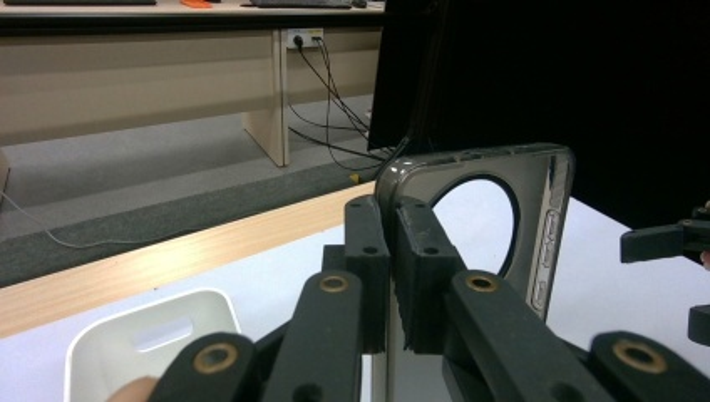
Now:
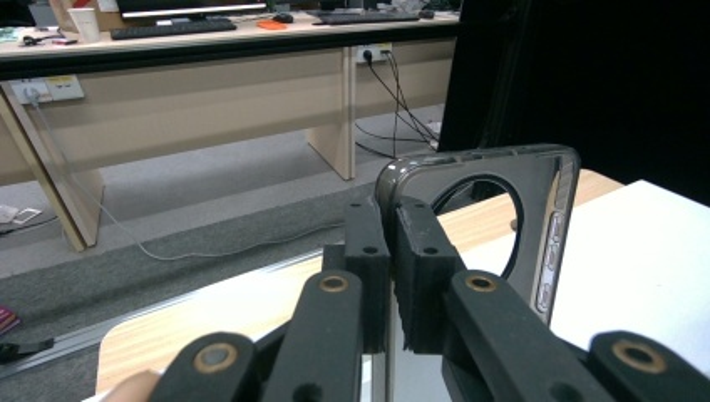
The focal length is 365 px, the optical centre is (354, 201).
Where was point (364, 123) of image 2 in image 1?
[299, 109]
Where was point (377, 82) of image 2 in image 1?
[308, 69]
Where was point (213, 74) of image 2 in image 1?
[130, 51]
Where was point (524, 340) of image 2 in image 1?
on the gripper
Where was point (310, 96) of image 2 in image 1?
[239, 80]
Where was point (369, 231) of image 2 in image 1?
on the gripper
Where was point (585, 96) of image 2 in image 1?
[495, 90]
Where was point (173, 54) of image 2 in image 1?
[71, 25]
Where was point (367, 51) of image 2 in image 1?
[298, 36]
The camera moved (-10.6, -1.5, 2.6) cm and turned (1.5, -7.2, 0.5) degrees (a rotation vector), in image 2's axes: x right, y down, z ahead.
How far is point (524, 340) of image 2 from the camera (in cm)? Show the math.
Match in image 1: it moves with the camera, so can't triangulate
Estimated depth ≈ 5.6 cm
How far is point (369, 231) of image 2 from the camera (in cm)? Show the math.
Match in image 1: it moves with the camera, so can't triangulate
Estimated depth ≈ 9.0 cm
